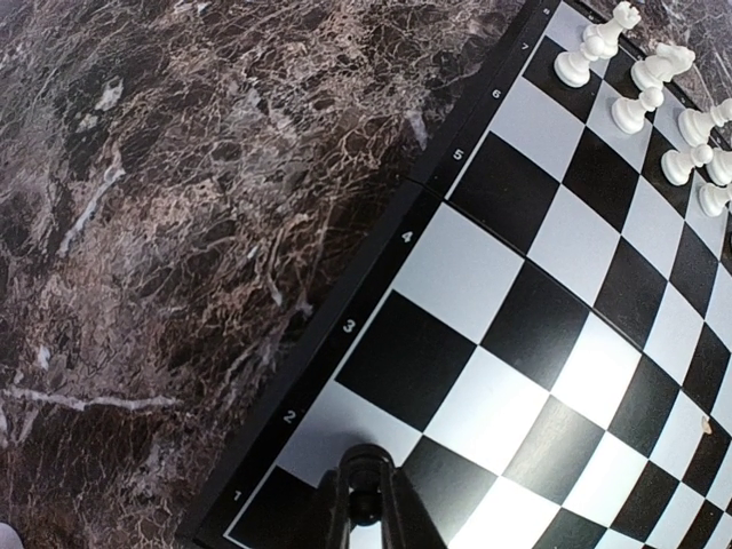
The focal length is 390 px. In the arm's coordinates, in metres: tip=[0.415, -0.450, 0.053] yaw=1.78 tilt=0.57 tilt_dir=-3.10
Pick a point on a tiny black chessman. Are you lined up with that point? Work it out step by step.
Tiny black chessman: pixel (364, 466)
Going straight down, the gripper lands at: (355, 449)
Error right in the picture: about -0.001 m
Error up in the picture: about 0.007 m (measured in the arm's xy plane; from this camera angle, the point appears below the landing spot)
Picture right, in the arm's axes = (cos(yaw), sin(yaw)) = (cos(1.78), sin(1.78)) = (-0.208, 0.978)
Picture up, in the arm's axes = (-sin(yaw), cos(yaw)) = (-0.978, -0.208)
Move = error right * picture right + error up * picture up = -0.001 * (-0.208, 0.978) + 0.007 * (-0.978, -0.208) = (-0.007, -0.002) m
Target = tip + move = (0.415, -0.450) + (-0.007, -0.002) = (0.408, -0.452) m
Length of the move = sqrt((-0.007)^2 + (-0.002)^2) = 0.007 m
Lined up (within 0.02 m)? 0.007 < 0.02, so yes
